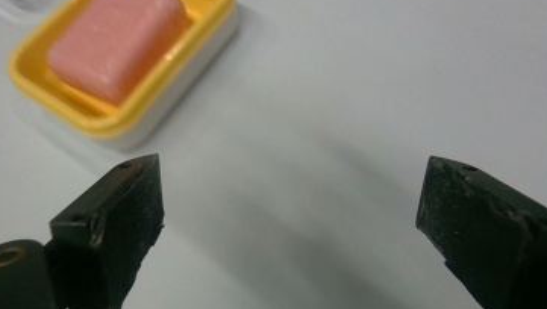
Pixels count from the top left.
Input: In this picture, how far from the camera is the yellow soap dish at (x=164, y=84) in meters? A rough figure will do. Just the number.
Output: 0.18
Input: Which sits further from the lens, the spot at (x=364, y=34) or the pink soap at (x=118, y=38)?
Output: spot at (x=364, y=34)
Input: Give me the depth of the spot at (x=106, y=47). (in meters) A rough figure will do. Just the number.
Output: 0.18
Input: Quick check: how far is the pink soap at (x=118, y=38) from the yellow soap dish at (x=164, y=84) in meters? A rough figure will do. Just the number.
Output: 0.04
